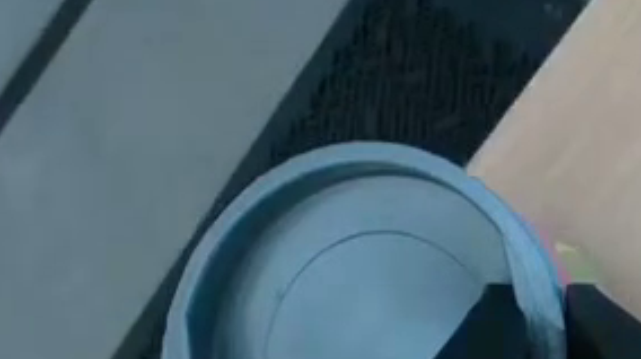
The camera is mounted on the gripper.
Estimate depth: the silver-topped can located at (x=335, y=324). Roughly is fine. About 12 cm.
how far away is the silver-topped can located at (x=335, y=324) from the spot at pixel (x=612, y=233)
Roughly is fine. About 7 cm apart.
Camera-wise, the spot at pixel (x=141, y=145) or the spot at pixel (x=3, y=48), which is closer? Pretty sure it's the spot at pixel (x=141, y=145).
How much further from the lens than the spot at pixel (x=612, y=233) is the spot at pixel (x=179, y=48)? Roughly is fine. Around 132 cm, I think.
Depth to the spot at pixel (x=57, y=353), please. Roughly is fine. I'd say 152 cm.
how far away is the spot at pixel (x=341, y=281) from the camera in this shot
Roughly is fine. 12 cm, roughly.
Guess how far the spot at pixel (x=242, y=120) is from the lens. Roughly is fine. 137 cm, roughly.
